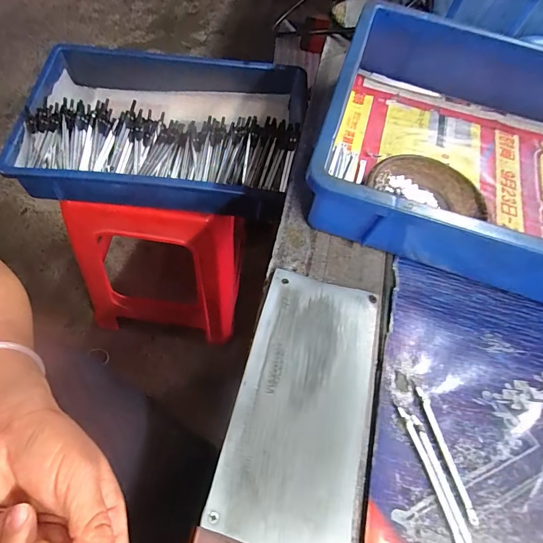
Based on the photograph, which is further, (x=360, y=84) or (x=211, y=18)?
(x=211, y=18)

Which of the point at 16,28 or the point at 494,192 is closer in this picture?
the point at 494,192

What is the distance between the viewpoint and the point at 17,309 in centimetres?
29.9

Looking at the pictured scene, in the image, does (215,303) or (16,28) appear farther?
(16,28)

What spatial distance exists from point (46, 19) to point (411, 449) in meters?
1.880

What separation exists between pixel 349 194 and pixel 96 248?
1.555 feet

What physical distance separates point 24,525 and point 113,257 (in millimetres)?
895

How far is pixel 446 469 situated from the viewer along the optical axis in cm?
28.3

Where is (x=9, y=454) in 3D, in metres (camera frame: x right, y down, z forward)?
(-0.154, 0.107, 0.196)

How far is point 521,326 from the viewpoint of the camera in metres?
0.353

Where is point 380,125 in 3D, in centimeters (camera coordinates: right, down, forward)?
(12.0, -16.6, 43.8)

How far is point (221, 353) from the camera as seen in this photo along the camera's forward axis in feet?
2.990

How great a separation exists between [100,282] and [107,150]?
294mm

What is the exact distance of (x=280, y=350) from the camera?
0.963 ft

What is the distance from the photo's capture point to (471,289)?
0.360m

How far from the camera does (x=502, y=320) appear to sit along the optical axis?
1.160 ft

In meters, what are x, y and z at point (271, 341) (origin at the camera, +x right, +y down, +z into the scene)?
(-0.002, 0.056, 0.295)

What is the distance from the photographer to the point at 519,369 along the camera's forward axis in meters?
0.333

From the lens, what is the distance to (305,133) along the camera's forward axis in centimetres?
43.5

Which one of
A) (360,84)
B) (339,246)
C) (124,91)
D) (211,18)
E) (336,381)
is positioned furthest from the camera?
(211,18)

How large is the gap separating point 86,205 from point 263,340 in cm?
38.7

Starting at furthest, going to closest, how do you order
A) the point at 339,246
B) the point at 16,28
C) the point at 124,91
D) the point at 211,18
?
the point at 211,18 → the point at 16,28 → the point at 124,91 → the point at 339,246

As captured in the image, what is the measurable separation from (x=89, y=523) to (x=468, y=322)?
0.324m
